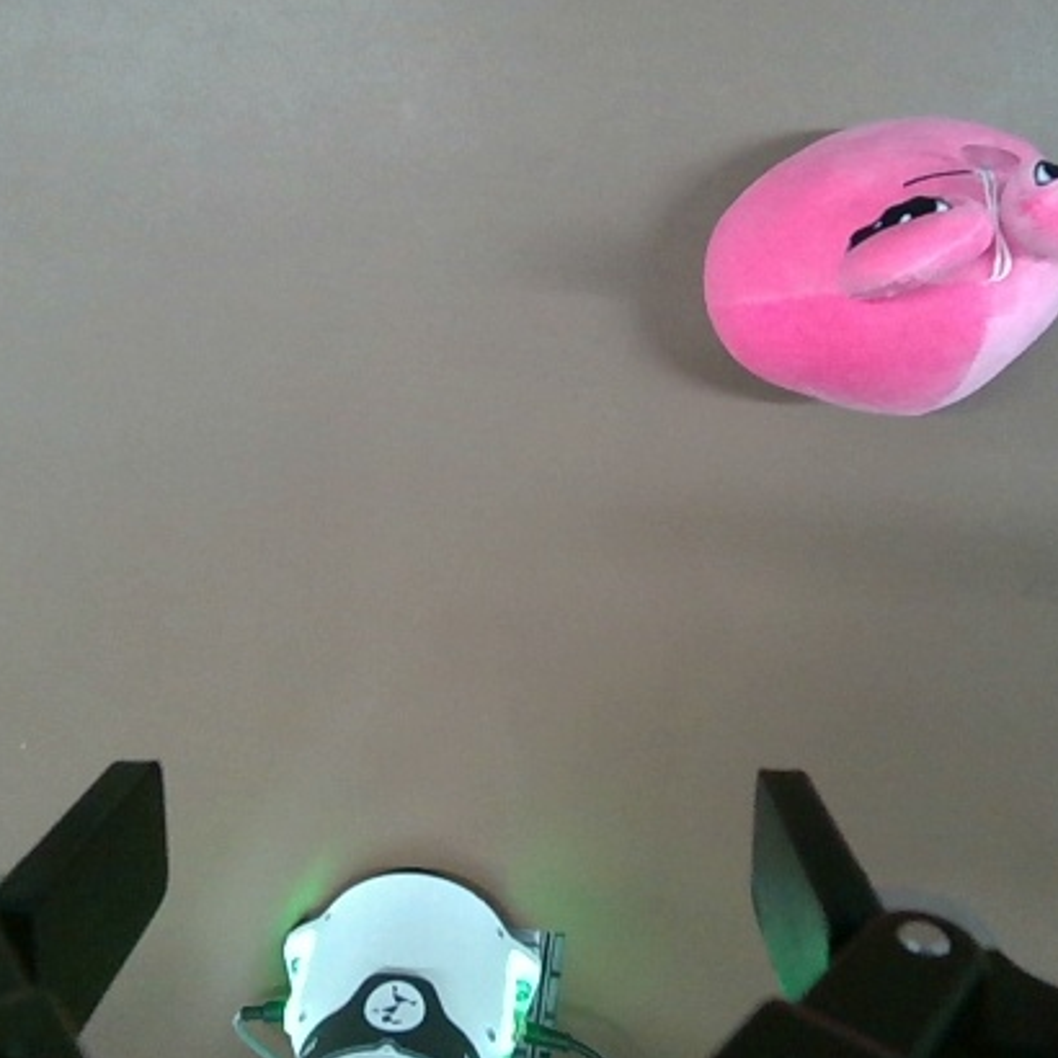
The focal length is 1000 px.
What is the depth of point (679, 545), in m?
0.613
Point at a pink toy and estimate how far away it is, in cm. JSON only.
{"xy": [891, 264], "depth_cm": 39.2}
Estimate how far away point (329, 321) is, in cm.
58.8
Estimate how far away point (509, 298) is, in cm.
57.8
